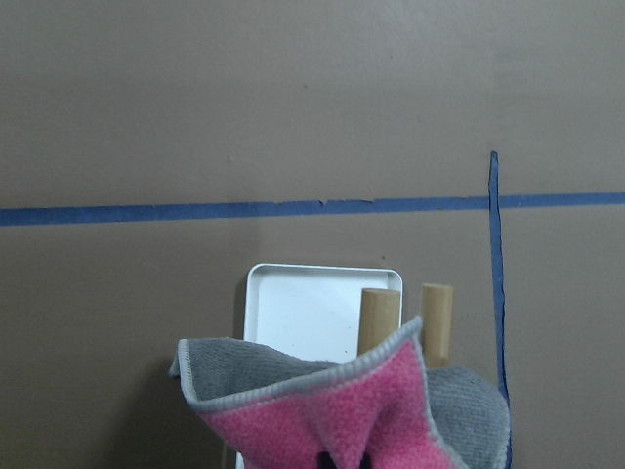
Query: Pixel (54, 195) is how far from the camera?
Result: approximately 10.5 in
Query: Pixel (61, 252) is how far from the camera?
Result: approximately 10.5 in
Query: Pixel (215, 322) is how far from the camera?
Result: approximately 11.4 in
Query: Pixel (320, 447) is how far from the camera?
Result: approximately 5.4 in
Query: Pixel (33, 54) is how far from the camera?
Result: approximately 10.4 in
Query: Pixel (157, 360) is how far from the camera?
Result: approximately 11.0 in
